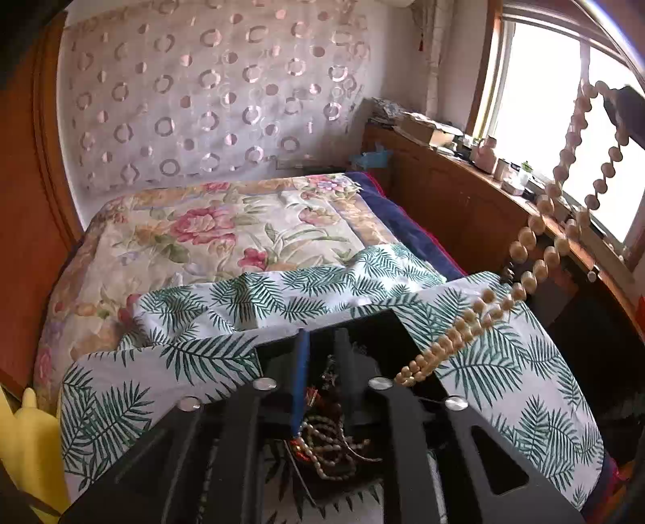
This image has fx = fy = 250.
1. Let me know the depth of the point at <111, 283>. Answer in a sentence.
From where the picture was taken, the point at <111, 283> is about 21.4 in away.
2. Let me know the depth of the point at <202, 122>. Answer in a sentence.
From where the picture was taken, the point at <202, 122> is about 52.5 in away.
3. Let me know the depth of the point at <460, 369>. Answer in a sentence.
From where the picture was taken, the point at <460, 369> is about 9.3 in away.
4. Let me know the depth of the point at <217, 214>. Answer in a sentence.
From where the picture was taken, the point at <217, 214> is about 35.9 in away.
